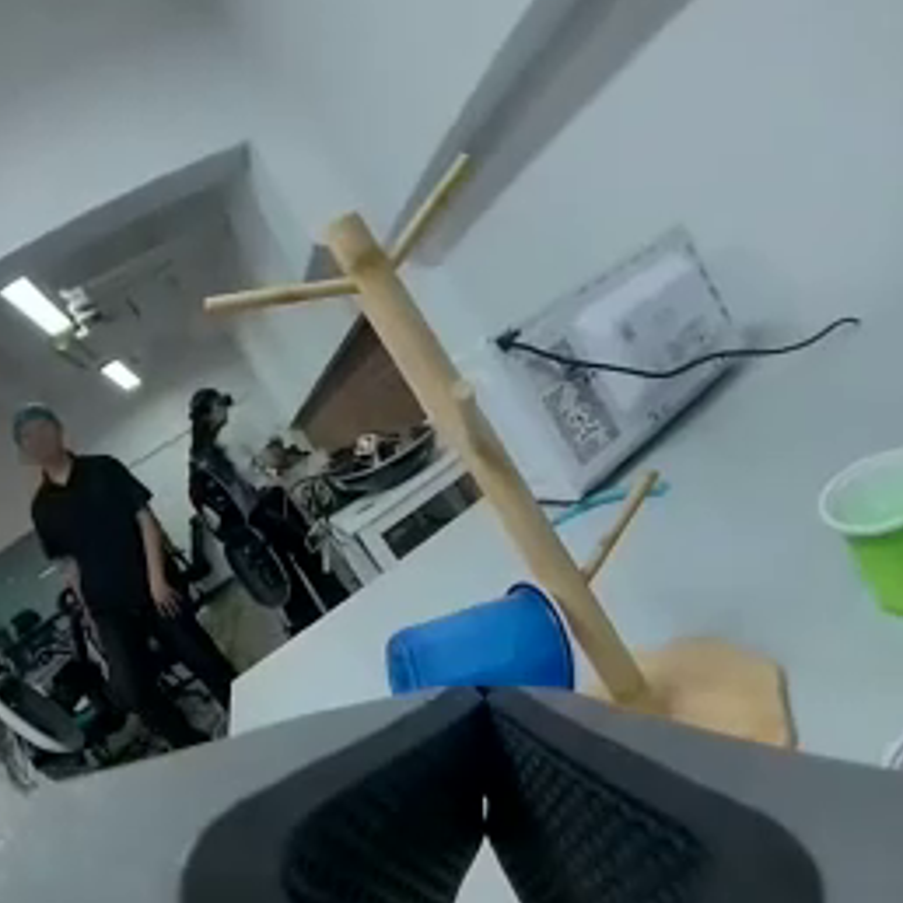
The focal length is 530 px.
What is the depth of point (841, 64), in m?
0.592
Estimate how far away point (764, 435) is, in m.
0.564
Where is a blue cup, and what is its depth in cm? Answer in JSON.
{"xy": [512, 642], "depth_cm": 23.6}
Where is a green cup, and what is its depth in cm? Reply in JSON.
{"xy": [883, 505], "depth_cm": 26.7}
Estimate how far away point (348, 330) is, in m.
2.827
